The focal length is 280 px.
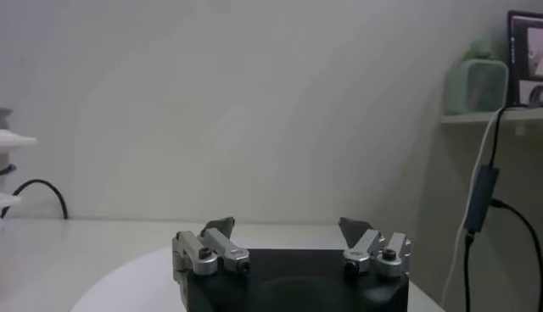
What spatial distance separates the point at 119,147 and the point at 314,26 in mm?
502

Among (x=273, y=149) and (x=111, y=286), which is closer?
(x=111, y=286)

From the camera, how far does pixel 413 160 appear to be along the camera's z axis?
68.1 centimetres

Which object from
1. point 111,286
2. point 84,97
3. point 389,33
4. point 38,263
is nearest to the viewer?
point 111,286

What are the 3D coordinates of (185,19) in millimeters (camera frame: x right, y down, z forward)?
(-189, -293, 586)

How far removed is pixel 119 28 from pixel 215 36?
199 mm

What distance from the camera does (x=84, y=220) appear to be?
59.4 centimetres

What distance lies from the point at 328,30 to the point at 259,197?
40.8 centimetres

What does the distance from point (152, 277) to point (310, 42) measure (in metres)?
0.544

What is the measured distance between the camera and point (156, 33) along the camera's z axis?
1.911 feet

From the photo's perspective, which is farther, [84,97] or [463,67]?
[463,67]

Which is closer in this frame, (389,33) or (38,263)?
(38,263)

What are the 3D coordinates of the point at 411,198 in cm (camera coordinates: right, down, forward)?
(34.3, 10.4, 69.1)

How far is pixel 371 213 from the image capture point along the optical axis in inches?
26.81

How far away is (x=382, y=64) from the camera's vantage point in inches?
25.40

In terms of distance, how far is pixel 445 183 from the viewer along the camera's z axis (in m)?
0.699

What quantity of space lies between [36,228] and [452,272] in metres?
0.900

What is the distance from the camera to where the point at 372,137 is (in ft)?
2.169

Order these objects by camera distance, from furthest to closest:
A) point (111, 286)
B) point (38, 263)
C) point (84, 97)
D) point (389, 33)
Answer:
point (389, 33) > point (84, 97) > point (38, 263) > point (111, 286)

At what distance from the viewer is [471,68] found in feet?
2.082

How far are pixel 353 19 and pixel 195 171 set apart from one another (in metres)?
0.494

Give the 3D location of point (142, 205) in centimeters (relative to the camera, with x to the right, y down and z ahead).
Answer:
(-29.3, 10.7, 61.2)

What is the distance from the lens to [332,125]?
0.646 meters
